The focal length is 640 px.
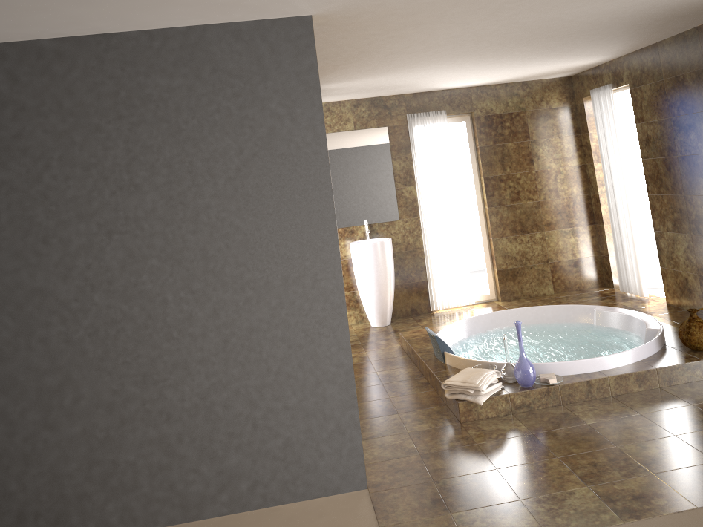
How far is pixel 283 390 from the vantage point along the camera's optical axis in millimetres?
3543

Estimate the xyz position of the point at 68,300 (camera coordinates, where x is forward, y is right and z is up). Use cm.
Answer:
(337, -142, -18)

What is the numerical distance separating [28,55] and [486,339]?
4193 millimetres

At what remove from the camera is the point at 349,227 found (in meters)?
7.33

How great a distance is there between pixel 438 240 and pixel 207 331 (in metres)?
4.38

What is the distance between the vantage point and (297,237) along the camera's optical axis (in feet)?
11.4

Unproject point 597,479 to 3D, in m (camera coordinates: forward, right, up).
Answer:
(3.41, 1.19, -1.01)

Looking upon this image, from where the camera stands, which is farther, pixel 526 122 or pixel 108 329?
pixel 526 122

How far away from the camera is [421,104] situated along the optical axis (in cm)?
727

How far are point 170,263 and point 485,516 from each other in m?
1.91

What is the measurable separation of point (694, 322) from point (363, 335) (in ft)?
10.5

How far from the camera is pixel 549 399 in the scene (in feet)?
14.3

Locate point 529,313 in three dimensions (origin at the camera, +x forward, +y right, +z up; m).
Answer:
(6.19, 1.65, -0.44)

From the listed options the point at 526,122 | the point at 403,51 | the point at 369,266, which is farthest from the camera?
the point at 526,122

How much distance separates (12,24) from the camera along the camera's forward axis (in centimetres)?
289

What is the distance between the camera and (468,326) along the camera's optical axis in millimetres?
6041

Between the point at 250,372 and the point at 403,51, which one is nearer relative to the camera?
the point at 250,372

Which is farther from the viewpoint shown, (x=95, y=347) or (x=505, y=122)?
(x=505, y=122)

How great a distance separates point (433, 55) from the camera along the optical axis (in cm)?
499

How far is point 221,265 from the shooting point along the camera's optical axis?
3436 mm

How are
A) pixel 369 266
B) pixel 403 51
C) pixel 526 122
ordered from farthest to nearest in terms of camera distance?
pixel 526 122
pixel 369 266
pixel 403 51

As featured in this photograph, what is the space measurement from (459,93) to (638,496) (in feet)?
16.6

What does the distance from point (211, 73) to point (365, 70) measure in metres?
2.31
